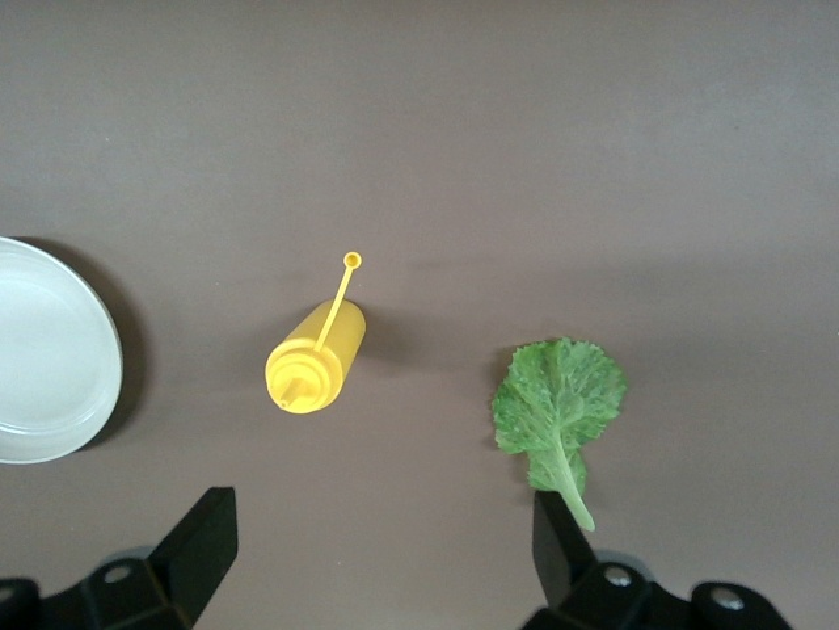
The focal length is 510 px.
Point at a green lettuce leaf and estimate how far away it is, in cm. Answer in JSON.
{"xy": [557, 400], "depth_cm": 44.1}
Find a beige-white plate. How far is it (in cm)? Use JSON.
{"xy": [46, 347], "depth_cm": 44.0}
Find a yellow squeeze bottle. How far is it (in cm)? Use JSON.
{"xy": [316, 361], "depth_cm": 29.8}
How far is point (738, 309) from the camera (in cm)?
44.7
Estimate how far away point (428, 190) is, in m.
0.422
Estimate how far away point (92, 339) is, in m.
0.436
